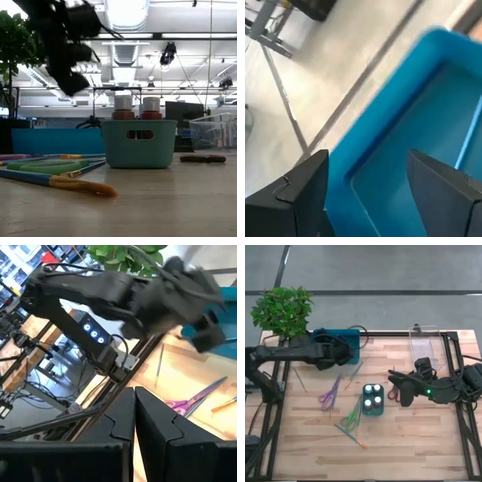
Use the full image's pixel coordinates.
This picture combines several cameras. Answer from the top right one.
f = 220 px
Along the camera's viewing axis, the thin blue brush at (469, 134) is 24.0cm out.
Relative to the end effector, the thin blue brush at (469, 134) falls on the right.
